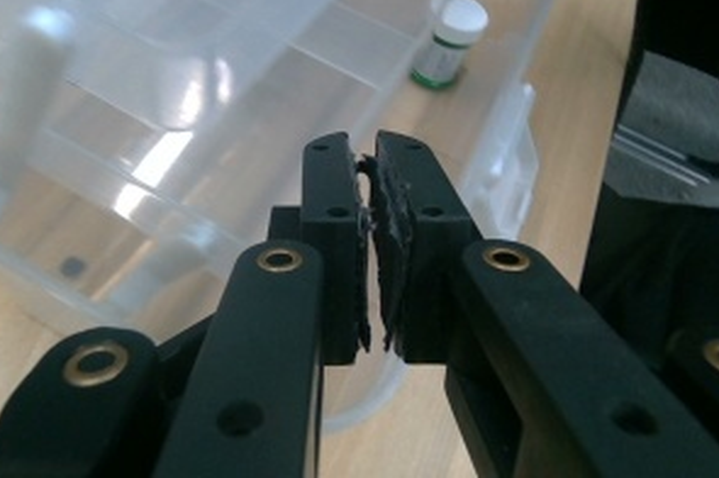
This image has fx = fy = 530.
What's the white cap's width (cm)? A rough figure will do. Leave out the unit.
3

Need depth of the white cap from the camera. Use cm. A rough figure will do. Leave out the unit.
34

